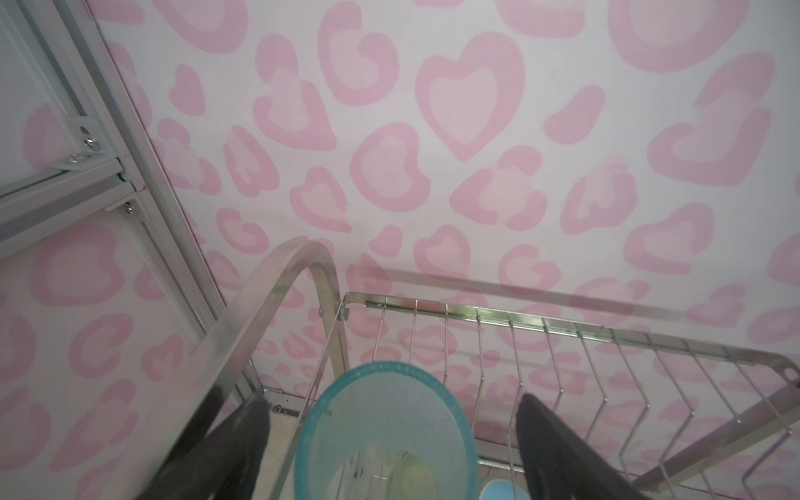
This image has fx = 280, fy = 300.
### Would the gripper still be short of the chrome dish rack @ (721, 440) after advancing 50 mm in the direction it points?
Yes

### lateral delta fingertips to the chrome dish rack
Right by 259 mm

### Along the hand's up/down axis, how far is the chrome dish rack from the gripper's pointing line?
Down by 132 mm

